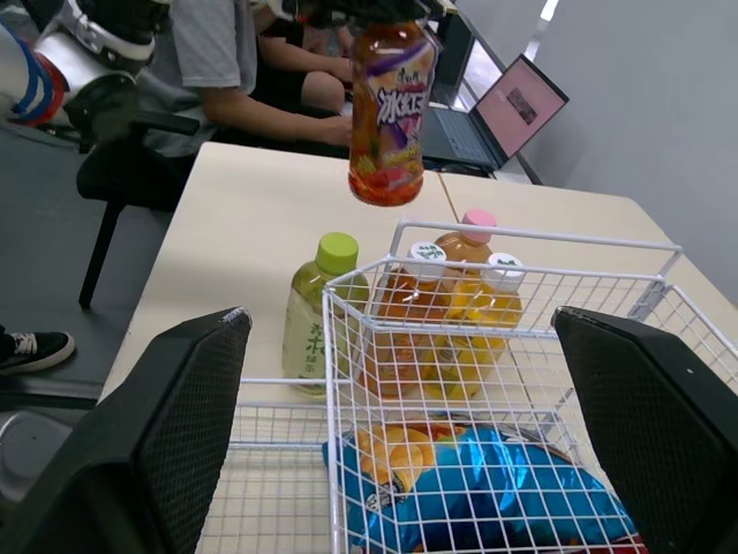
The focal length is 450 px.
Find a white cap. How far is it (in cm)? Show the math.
Position in the image: (498, 282)
Edge pixels: (496, 288), (512, 256)
Size in the image = √((512 − 496)² + (288 − 256)²) = 36 px
True size ≈ 3.0 cm
Distance = focal length × true size / size in the image = 450 × 3.0 / 36 = 37.5 cm
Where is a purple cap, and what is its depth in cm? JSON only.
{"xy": [480, 216], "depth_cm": 41.0}
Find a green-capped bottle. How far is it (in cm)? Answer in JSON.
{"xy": [303, 349], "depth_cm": 37.3}
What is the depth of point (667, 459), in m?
0.066
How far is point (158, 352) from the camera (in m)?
0.071
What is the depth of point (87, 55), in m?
0.338
